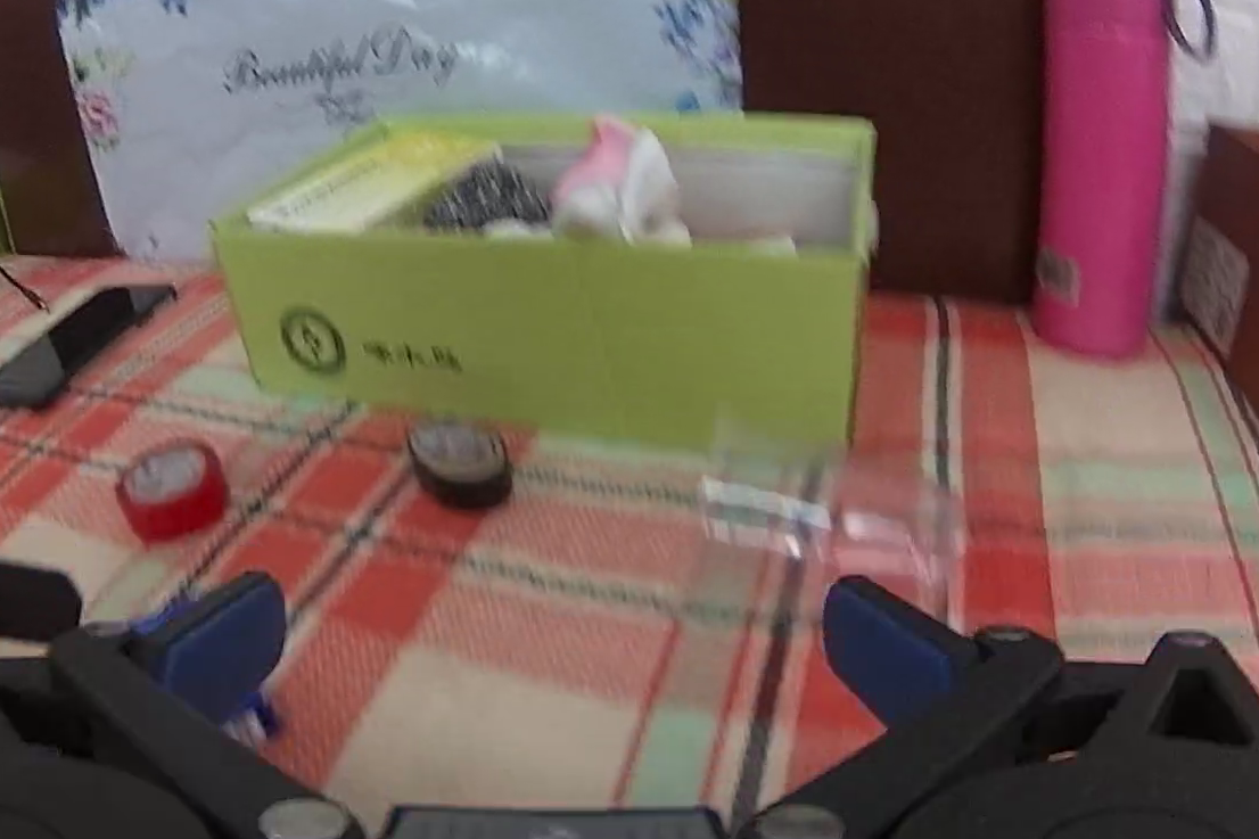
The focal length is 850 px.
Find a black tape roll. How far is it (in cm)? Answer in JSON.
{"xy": [461, 465], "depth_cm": 31.0}
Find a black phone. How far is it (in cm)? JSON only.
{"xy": [77, 345], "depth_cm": 45.7}
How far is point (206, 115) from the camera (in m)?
0.527
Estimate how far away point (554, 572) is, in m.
0.282
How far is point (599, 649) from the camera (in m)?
0.252
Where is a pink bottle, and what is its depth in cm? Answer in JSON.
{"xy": [1102, 138], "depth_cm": 30.7}
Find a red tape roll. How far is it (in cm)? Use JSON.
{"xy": [171, 491], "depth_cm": 30.9}
